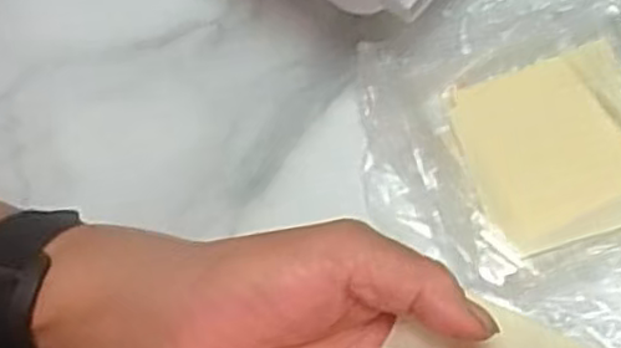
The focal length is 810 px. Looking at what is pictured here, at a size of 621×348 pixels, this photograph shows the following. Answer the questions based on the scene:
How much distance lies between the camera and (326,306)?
0.866 feet

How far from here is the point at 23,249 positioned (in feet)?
0.95

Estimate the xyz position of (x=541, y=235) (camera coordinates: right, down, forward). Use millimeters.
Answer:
(110, 29, 374)

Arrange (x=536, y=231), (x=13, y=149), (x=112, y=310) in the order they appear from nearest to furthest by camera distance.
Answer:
(x=112, y=310) → (x=536, y=231) → (x=13, y=149)

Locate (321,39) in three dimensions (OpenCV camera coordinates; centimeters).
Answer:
(0.7, -6.7, 41.9)

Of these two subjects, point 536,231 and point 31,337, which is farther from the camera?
point 536,231

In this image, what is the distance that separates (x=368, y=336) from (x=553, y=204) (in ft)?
0.46

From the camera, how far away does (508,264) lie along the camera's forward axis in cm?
34.8

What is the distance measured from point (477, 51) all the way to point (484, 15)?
0.02m

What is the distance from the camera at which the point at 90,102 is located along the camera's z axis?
16.68 inches

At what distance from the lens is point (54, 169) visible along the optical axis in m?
0.41

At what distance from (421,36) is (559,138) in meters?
0.09

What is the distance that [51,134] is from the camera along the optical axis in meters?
0.42

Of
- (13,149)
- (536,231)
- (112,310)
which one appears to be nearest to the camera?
(112,310)

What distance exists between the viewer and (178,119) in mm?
415

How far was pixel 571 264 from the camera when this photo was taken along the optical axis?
1.219ft

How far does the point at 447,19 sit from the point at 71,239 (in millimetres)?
212

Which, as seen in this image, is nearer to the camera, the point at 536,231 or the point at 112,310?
the point at 112,310

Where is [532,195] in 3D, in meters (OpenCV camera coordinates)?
(0.108, 0.010, 0.385)

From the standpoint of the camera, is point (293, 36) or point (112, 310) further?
point (293, 36)

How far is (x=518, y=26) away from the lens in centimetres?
41.2

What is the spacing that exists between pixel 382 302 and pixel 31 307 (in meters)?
0.12

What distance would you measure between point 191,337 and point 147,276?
1.01 inches
